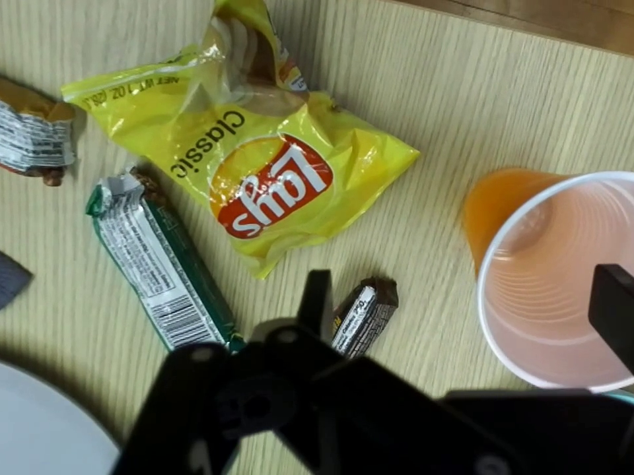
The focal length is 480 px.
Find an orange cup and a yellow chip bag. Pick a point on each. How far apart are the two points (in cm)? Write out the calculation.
Orange cup: pixel (553, 225), depth: about 28.9 cm
Yellow chip bag: pixel (277, 159), depth: about 22.4 cm
Gap across the image: about 15.5 cm
Depth gap = 28.9 - 22.4 = 6.5 cm
Straight-line distance = sqrt(gap across the image^2 + depth gap^2) = sqrt(15.5^2 + 6.5^2) = 16.8 cm
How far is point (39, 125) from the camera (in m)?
0.256
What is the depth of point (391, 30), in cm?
26.4
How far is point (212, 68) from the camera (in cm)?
19.5
